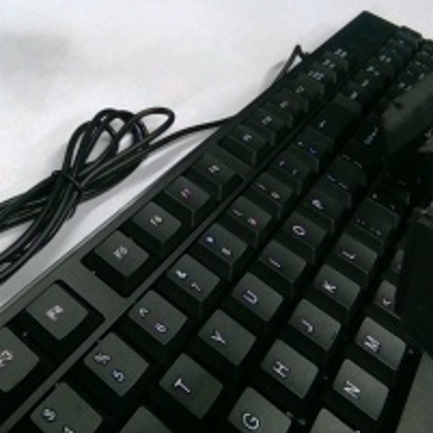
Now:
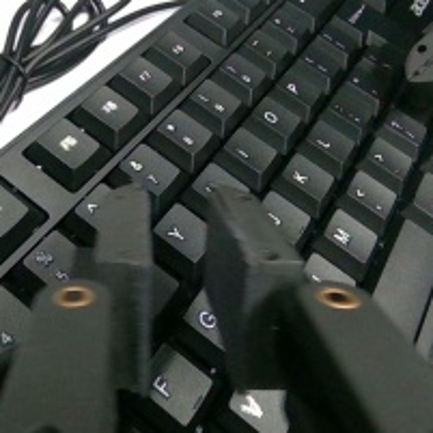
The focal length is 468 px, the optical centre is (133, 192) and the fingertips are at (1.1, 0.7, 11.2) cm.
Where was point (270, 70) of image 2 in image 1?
[296, 187]
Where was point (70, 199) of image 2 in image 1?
[122, 303]
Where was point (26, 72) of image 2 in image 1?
[81, 186]
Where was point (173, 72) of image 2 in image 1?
[210, 189]
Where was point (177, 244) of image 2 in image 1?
[220, 347]
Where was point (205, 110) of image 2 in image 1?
[240, 224]
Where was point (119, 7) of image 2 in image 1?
[160, 131]
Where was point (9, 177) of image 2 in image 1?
[70, 283]
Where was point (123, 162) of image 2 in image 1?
[169, 271]
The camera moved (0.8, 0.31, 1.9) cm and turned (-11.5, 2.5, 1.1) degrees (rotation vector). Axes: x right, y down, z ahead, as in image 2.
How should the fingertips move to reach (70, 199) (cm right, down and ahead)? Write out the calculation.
Match in image 1: (122, 303)
Lens distortion: small
Corrected for the turn = (122, 303) rotated by (11.5, -2.5, -1.1) degrees = (103, 208)
Shift in x = 103 − 70 = 33 px
Pixels from centre = 103 − 133 = -30 px
Depth = (focal length × move right − pixels from centre × move ahead) ÷ shift = (468 × 0.8 − (-30) × 1.9) ÷ 33 = (374.4 − (-57)) ÷ 33 = 431.4 ÷ 33 = 13.1 cm
Right of the camera = (x − centre x) × depth ÷ focal length = (70 − 133) × 13.1 ÷ 468 = -1.8 cm
Down from the camera = (y − centre y) × depth ÷ focal length = (199 − 192) × 13.1 ÷ 468 = 0.2 cm
From the fingertips = (right, down, depth) − fingertips = (-1.8, 0.2, 13.1) − (1.1, 0.7, 11.2) = (-2.9, -0.5, 1.9) cm
Between the fingers? no
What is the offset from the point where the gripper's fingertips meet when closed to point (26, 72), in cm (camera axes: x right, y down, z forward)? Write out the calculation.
Match in image 1: (81, 186)
Lens distortion: small
Corrected for the turn = (81, 186) rotated by (11.5, -2.5, -1.1) degrees = (58, 91)
Shift in x = 58 − 26 = 32 px
Pixels from centre = 58 − 133 = -75 px
Depth = (focal length × move right − pixels from centre × move ahead) ÷ shift = (468 × 0.8 − (-75) × 1.9) ÷ 32 = (374.4 − (-142.5)) ÷ 32 = 516.9 ÷ 32 = 16.2 cm
Right of the camera = (x − centre x) × depth ÷ focal length = (26 − 133) × 16.2 ÷ 468 = -3.7 cm
Down from the camera = (y − centre y) × depth ÷ focal length = (72 − 192) × 16.2 ÷ 468 = -4.2 cm
From the fingertips = (right, down, depth) − fingertips = (-3.7, -4.2, 16.2) − (1.1, 0.7, 11.2) = (-4.8, -4.9, 5.0) cm
Between the fingers? no
